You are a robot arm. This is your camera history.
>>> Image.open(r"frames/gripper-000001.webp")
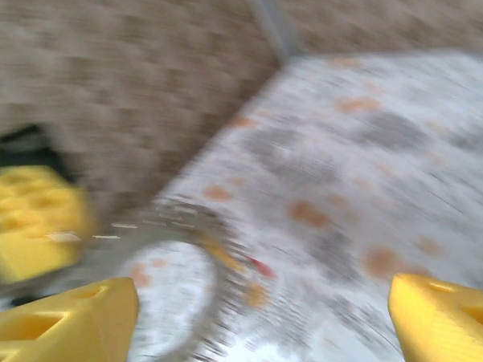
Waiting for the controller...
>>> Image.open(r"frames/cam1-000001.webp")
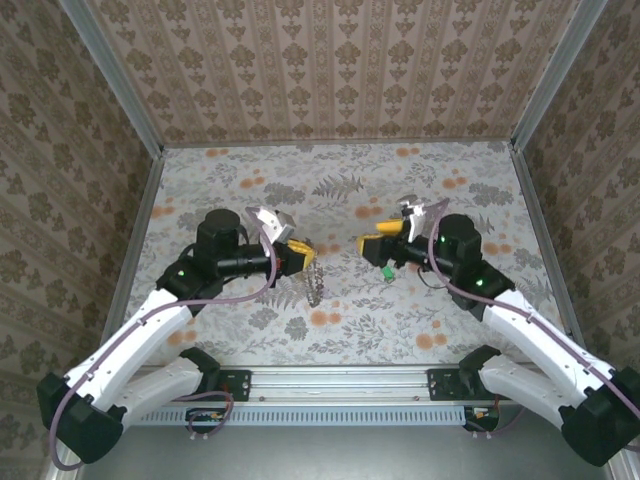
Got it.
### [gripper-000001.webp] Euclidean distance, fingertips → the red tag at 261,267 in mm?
350 mm

